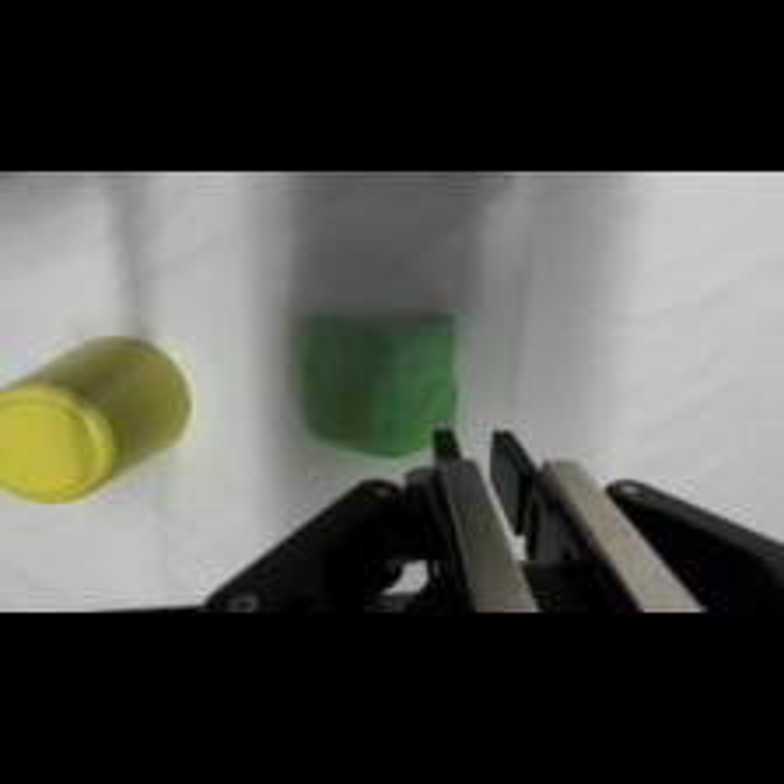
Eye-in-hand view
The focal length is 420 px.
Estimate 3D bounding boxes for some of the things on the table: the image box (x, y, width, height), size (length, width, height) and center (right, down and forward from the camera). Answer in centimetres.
green cloth block: [301, 315, 154, 143], [9.6, 8.2, 4.1], [-0.7, -0.3, 26.2] cm

